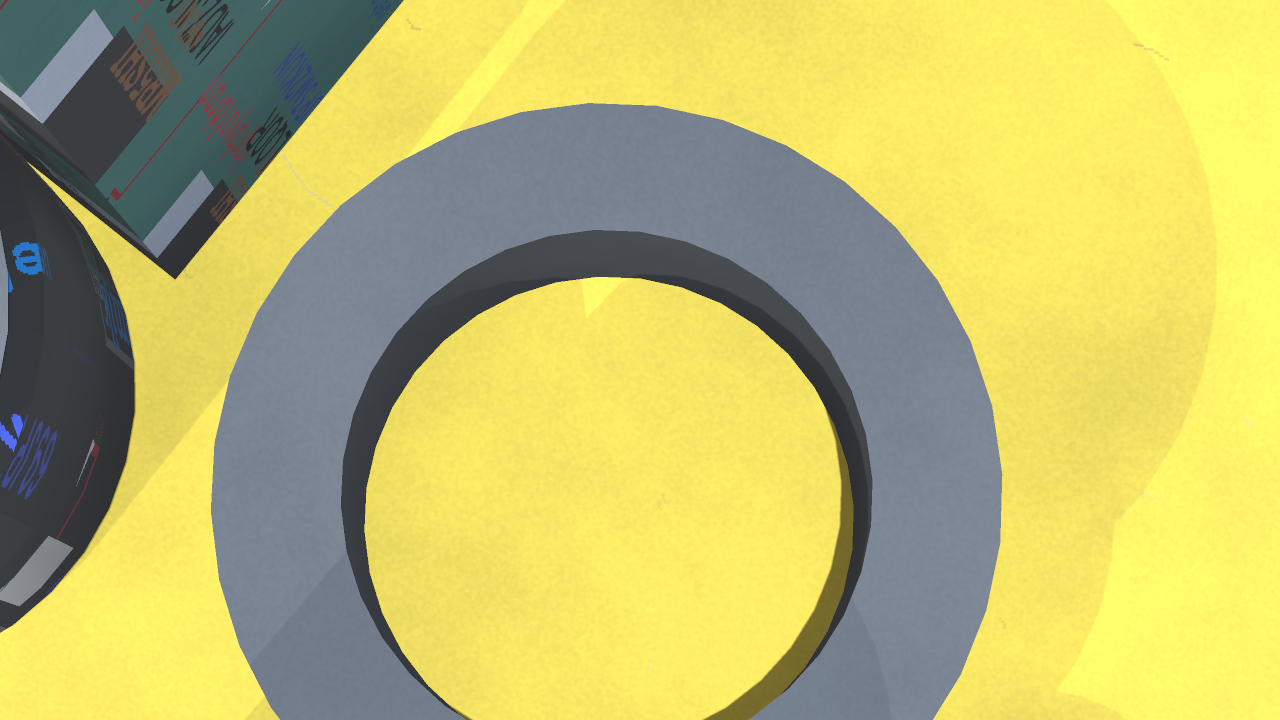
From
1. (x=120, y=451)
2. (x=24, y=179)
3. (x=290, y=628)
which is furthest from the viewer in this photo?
(x=120, y=451)

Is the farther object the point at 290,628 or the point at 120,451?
the point at 120,451

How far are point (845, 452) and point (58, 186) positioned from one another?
5.11 inches

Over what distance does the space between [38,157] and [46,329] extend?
61mm

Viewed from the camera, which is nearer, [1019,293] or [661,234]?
[661,234]

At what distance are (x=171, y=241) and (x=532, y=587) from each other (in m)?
0.077

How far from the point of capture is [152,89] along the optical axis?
50.2 centimetres

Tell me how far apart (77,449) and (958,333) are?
0.127m

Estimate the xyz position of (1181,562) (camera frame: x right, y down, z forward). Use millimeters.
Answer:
(84, 31, 595)

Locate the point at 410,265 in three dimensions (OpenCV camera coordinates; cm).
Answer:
(-3.3, -1.4, 55.2)

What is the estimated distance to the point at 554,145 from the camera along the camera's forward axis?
21.83 inches

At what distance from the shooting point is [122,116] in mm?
498

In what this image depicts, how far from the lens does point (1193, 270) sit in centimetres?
60.1

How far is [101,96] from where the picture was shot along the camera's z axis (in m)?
0.481

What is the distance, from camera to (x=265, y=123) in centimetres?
57.8

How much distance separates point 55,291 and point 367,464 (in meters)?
0.089

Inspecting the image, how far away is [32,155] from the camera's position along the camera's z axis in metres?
0.567

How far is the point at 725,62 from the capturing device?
605mm

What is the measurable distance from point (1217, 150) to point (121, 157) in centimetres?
18.4

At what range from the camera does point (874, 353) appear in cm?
55.1

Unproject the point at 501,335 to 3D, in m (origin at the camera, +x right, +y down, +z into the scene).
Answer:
(-0.022, -0.004, 0.600)

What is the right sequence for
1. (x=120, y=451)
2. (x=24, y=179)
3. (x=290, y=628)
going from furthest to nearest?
(x=120, y=451)
(x=290, y=628)
(x=24, y=179)

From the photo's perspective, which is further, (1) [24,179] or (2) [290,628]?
(2) [290,628]
